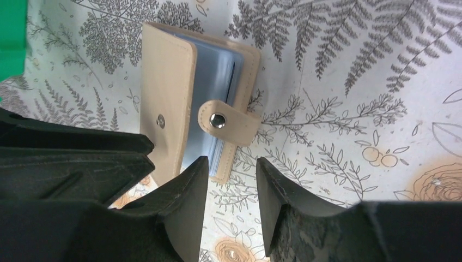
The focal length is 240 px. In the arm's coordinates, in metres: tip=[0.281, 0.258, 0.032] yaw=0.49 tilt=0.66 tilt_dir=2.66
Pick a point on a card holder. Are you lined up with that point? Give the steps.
Card holder: pixel (172, 113)
Going straight down, the gripper lands at: (247, 146)
Error right in the picture ≈ -0.030 m
Error up in the picture ≈ 0.033 m
Picture right, in the arm's axes = (cos(yaw), sin(yaw)) = (cos(0.49), sin(0.49)) = (0.882, 0.471)
Picture up, in the arm's axes = (-sin(yaw), cos(yaw)) = (-0.471, 0.882)
Move = error right · picture right + error up · picture up = -0.030 · (0.882, 0.471) + 0.033 · (-0.471, 0.882) = (-0.042, 0.015) m
Target = tip + move = (0.281, 0.258) + (-0.042, 0.015) = (0.239, 0.273) m
Distance to move = √((-0.042)² + 0.015²) = 0.045 m
Lined up (within 0.02 m)? 0.045 ≥ 0.02, so no
